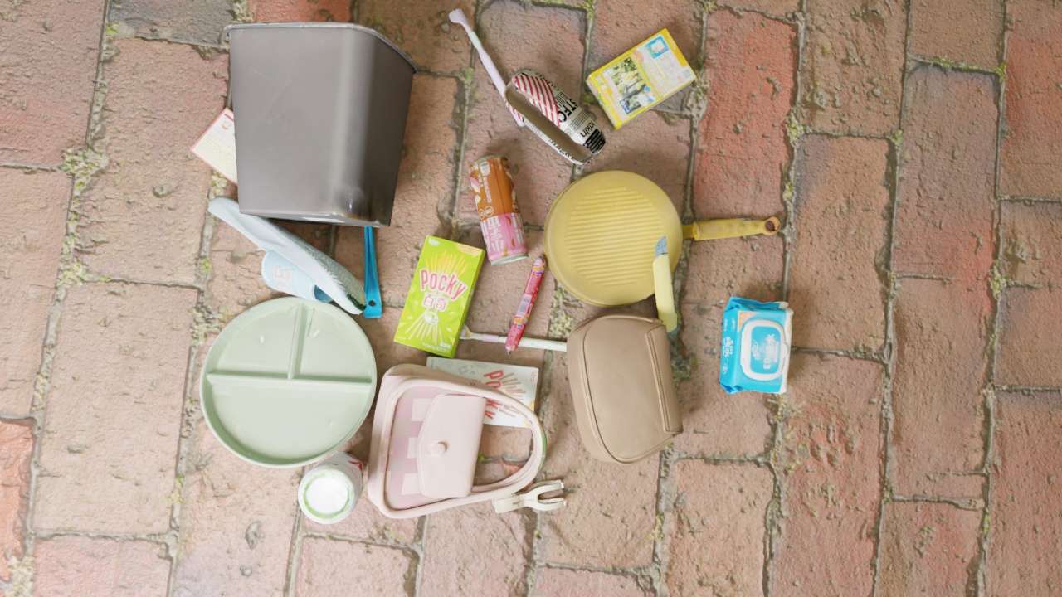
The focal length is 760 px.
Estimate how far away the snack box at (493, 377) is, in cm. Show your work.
Edge pixels: (426, 365), (539, 378)
Physical size ≈ 15.9 cm
Apparent size = sqrt((539 - 426)^2 + (378 - 365)^2) = 114 px
Distance from the camera = focal length * physical size / apparent size = 760 * 15.9 / 114 = 106.0 cm
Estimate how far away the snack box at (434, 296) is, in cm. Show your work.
Edge pixels: (456, 242), (423, 351)
Physical size ≈ 15.7 cm
Apparent size = sqrt((456 - 423)^2 + (351 - 242)^2) = 114 px
Distance from the camera = focal length * physical size / apparent size = 760 * 15.7 / 114 = 104.7 cm
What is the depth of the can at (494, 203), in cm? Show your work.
Edge pixels: (484, 156), (510, 262)
Physical size ≈ 15.2 cm
Apparent size = sqrt((510 - 484)^2 + (262 - 156)^2) = 109 px
Distance from the camera = focal length * physical size / apparent size = 760 * 15.2 / 109 = 106.0 cm
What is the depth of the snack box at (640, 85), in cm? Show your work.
Edge pixels: (599, 104), (682, 52)
Physical size ≈ 14.3 cm
Apparent size = sqrt((682 - 599)^2 + (104 - 52)^2) = 98 px
Distance from the camera = focal length * physical size / apparent size = 760 * 14.3 / 98 = 110.9 cm
